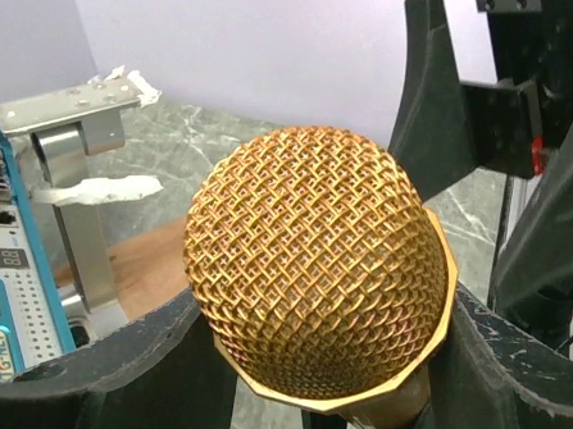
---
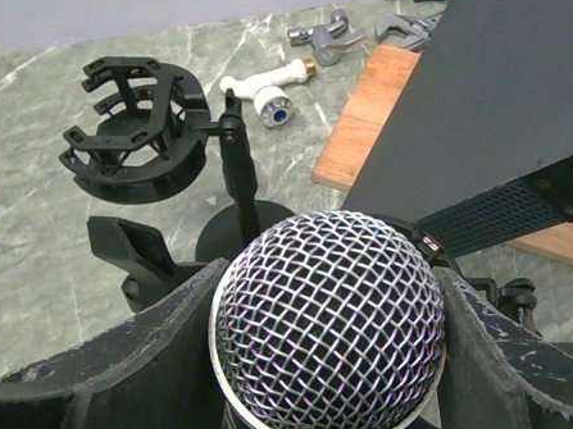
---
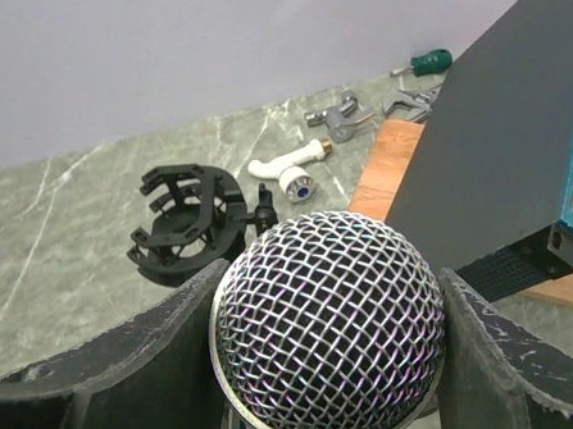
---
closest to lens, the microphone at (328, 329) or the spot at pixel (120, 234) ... The microphone at (328, 329)
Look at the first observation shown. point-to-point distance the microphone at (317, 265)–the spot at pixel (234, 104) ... 0.854 m
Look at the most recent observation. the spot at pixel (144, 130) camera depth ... 0.801 m
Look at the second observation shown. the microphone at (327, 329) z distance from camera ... 0.110 m
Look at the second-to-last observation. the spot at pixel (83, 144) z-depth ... 0.351 m
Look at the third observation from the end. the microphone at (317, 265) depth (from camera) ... 0.089 m
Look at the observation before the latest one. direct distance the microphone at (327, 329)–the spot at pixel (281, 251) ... 0.021 m
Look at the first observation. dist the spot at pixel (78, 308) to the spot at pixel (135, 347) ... 0.477 m
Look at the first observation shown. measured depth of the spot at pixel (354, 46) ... 0.767 m
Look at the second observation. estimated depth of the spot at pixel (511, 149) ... 0.310 m
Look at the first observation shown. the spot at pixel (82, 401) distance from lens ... 0.068 m
